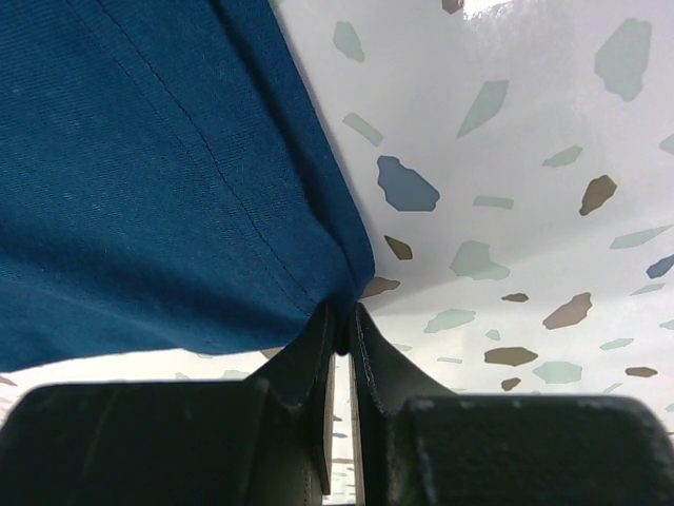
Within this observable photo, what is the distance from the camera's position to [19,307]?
151 millimetres

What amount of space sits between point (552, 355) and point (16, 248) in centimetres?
19.4

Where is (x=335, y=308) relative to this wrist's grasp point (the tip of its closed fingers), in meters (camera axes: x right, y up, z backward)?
(-0.002, 0.002, 0.013)

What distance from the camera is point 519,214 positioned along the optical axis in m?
0.113

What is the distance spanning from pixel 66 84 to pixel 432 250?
0.333 ft

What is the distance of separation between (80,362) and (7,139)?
0.127 metres

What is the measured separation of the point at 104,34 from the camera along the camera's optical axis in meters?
0.083

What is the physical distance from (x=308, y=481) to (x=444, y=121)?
7.8 cm

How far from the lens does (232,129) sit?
0.318 ft

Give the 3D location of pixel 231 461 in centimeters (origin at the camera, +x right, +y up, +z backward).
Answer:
(-0.8, -1.5, -3.0)

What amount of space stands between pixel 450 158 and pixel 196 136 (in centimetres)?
6.2

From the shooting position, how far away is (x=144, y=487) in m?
0.029

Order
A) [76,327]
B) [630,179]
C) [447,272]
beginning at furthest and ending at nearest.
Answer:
1. [76,327]
2. [447,272]
3. [630,179]

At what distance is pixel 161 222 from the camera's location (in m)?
0.120

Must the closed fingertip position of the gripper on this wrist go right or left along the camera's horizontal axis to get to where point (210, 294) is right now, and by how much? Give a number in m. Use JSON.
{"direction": "left", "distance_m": 0.045}

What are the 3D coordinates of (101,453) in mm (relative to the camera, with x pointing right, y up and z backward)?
(-18, -14, -30)

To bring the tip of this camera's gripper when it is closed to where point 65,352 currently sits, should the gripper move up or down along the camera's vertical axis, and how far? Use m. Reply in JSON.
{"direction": "down", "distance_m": 0.021}

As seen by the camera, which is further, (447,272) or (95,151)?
(447,272)

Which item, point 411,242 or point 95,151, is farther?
point 411,242

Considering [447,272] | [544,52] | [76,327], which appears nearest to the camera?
[544,52]

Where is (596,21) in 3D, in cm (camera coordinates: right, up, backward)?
(4.7, 4.5, -7.7)

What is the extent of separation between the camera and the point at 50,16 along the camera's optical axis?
0.264 ft

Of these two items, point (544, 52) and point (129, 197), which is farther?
point (129, 197)

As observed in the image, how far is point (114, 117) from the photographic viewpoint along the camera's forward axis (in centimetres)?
9.7

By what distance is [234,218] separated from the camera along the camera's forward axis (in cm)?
11.7

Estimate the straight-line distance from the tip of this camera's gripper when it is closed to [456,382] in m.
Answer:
0.077

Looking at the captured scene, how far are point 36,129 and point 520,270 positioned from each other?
0.138 meters
